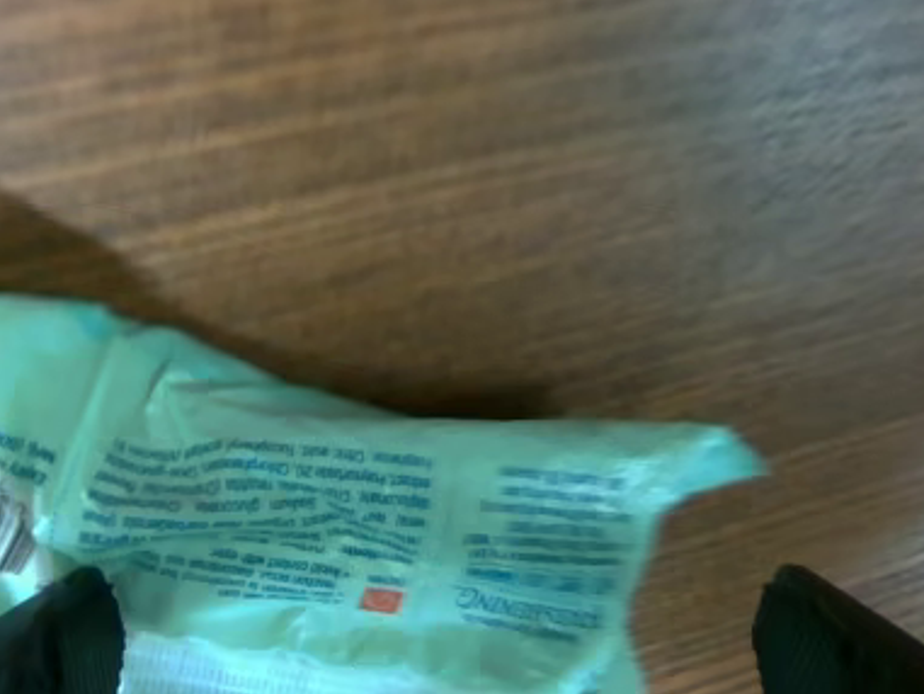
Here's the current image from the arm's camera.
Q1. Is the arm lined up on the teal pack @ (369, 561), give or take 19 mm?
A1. Yes

